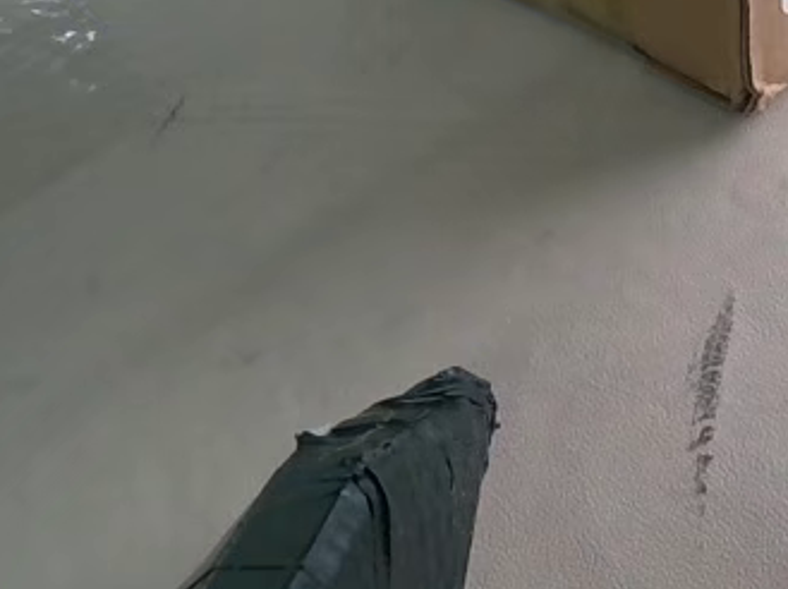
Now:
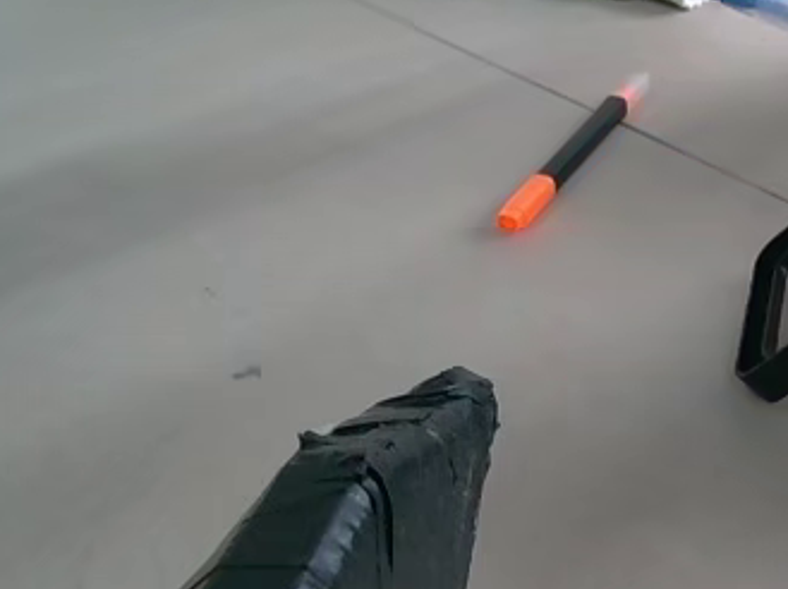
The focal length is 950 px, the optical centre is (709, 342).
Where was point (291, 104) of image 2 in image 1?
out of view
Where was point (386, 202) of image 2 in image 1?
out of view
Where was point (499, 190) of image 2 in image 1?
out of view
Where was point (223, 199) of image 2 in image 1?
out of view
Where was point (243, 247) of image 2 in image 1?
out of view
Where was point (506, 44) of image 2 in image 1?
out of view
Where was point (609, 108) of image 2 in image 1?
out of view
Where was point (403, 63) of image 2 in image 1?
out of view
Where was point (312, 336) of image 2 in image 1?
out of view
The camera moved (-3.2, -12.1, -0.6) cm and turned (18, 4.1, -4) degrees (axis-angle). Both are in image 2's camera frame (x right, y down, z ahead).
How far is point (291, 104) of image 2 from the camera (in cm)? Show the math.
Same point in image 1: out of view, so can't triangulate
Estimated depth ≈ 44.1 cm
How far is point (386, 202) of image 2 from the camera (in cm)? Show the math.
Same point in image 1: out of view, so can't triangulate
Estimated depth ≈ 37.9 cm
